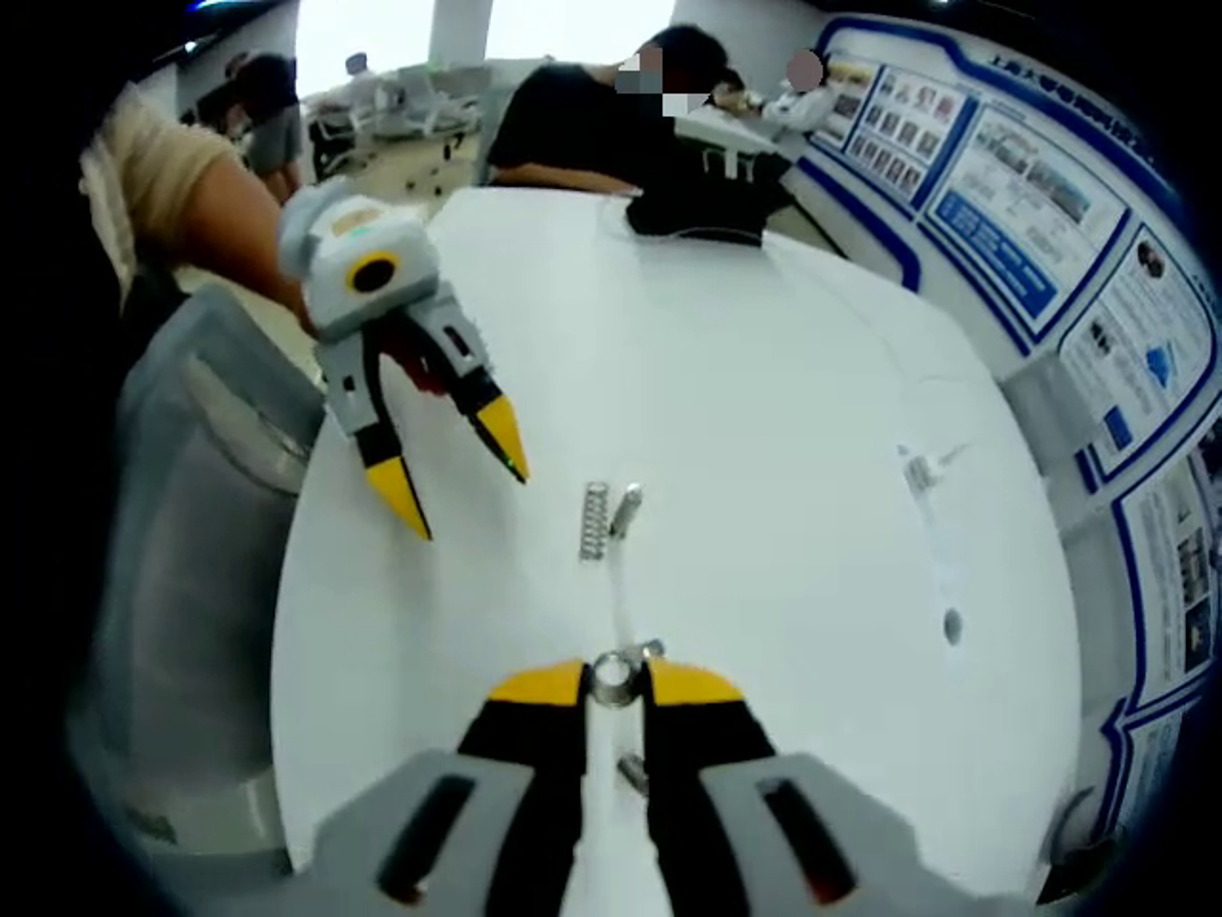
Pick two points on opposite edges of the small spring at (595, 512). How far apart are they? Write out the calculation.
Actual size ≈ 5.4 cm
Opposite edges: (592, 559), (598, 481)
Size in the image = sqrt((598 - 592)^2 + (559 - 481)^2) = 78 px
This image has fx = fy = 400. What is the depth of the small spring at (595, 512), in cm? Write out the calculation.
Depth = focal length * actual size / size in the image = 400 * 5.4 / 78 = 27.7 cm
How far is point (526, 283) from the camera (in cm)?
39.5
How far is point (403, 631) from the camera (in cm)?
21.3
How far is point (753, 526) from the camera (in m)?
0.30
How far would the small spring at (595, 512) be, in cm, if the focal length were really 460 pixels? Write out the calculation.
Depth = focal length * actual size / size in the image = 460 * 5.4 / 78 = 31.8 cm
